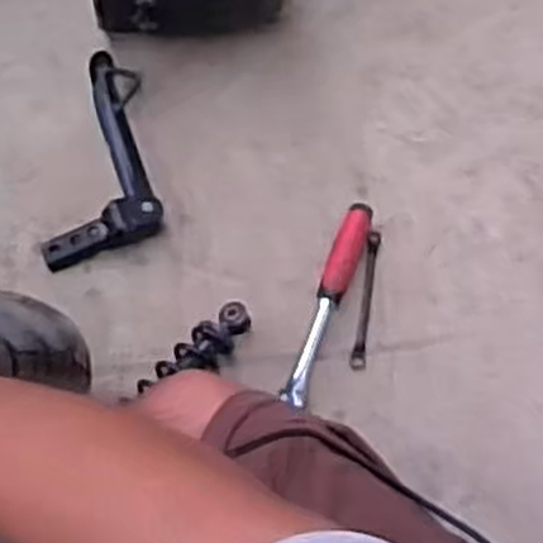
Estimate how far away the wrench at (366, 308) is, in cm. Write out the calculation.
Edge pixels: (374, 227), (356, 371)
Actual size across the line of sight ≈ 14.0 cm
Apparent size = √((374 − 356)² + (371 − 227)²) = 145 px
Focal length ≈ 950 px
Distance from the camera = focal length × actual size ÷ apparent size = 950 × 14.0 ÷ 145 = 91.7 cm
